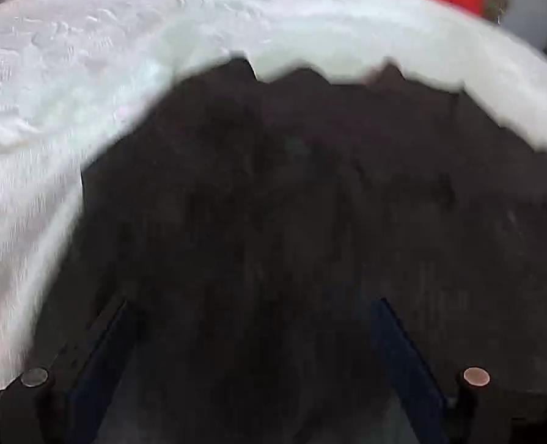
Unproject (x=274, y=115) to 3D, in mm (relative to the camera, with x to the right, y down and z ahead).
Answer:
(1, -73, 249)

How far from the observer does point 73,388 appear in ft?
0.22

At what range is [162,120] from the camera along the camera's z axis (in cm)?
21.8

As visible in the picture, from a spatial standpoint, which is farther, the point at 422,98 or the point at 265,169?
the point at 422,98

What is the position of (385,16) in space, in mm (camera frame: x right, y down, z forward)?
(171, -302, 479)

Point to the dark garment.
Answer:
(345, 241)

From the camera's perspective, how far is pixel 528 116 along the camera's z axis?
43.6cm

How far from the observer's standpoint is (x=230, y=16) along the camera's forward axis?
39.5 centimetres

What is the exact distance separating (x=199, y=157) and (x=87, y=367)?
0.15m

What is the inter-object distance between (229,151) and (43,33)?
0.33m

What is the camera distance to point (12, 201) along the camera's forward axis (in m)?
0.21

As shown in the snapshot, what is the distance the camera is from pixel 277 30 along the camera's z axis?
395mm

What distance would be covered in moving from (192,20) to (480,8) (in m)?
0.69

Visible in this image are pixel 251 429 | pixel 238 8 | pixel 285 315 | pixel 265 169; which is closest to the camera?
pixel 251 429

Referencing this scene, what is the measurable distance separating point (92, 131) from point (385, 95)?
0.25m

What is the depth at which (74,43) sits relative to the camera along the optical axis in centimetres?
33.6

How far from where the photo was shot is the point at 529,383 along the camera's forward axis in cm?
15.7

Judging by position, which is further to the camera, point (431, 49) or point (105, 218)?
point (431, 49)
